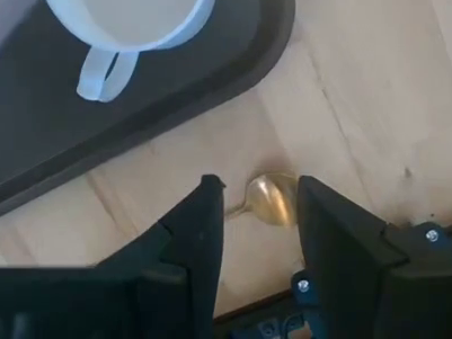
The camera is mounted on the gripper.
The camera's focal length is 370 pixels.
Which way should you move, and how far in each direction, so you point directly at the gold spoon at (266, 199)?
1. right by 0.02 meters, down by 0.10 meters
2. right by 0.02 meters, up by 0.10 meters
1
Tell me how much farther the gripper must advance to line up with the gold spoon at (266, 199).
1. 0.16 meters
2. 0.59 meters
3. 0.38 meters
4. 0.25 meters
1
